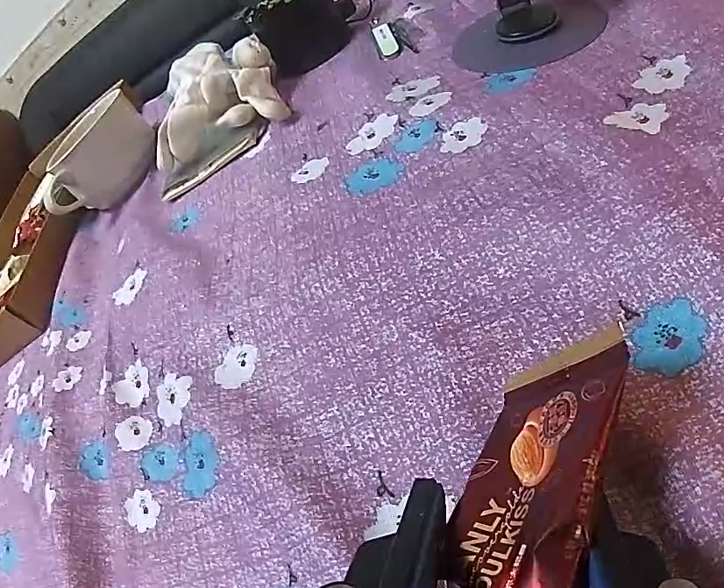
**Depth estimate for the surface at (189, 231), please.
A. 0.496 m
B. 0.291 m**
B

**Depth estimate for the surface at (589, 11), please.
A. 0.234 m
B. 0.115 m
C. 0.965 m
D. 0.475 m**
A

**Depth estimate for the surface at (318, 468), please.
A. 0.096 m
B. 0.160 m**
B

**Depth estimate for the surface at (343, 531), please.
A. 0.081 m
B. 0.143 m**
B

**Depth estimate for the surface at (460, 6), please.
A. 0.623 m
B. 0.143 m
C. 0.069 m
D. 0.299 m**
D

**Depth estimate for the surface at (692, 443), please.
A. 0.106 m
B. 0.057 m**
A

